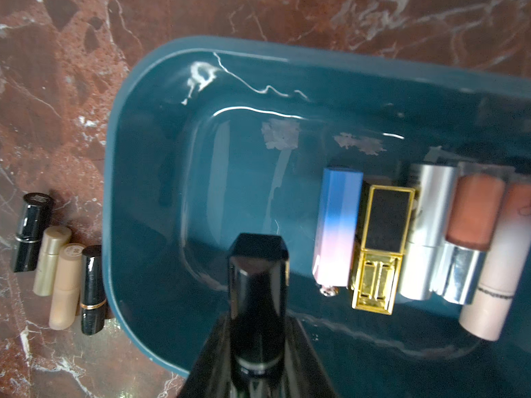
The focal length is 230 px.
**Question:** If a ripple spread out evenly in all directions from the camera, which object would it pass first, the black lipstick at (255, 283) or the blue-and-pink lipstick at (335, 229)?
**Answer:** the black lipstick

**Question:** If the image were cropped to keep only x >= width / 2, would the coral lipstick at (473, 220) be cut out?
**Answer:** no

**Question:** To set a block down between the pale pink lipstick at (505, 257) and the gold-framed lipstick at (381, 243) in the image, which side of the pale pink lipstick at (505, 257) should it go on, right or left?
**Answer:** left

**Question:** To help someone find the blue-and-pink lipstick at (335, 229), should I tell them to look left of the coral lipstick at (473, 220) in the image?
**Answer:** yes

